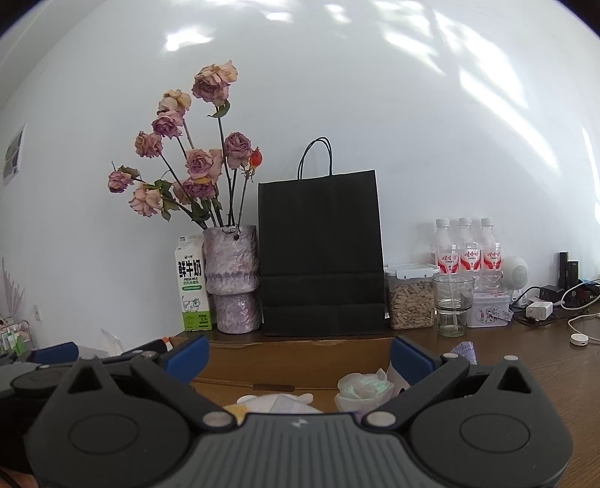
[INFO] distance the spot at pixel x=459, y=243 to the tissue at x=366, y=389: 0.48 metres.
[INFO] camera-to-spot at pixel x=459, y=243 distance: 0.57 metres.
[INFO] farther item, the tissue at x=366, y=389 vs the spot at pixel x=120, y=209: The spot at pixel x=120, y=209.
